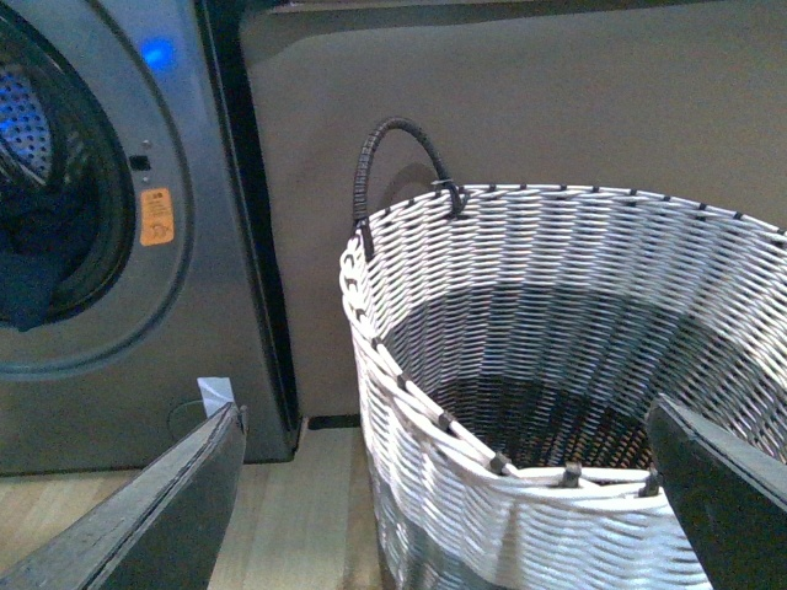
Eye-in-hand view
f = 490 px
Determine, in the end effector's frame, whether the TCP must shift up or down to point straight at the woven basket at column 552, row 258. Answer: down
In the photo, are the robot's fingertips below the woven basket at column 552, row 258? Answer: yes
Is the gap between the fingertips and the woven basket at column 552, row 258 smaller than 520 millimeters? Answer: yes
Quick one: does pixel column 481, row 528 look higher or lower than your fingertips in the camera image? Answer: lower
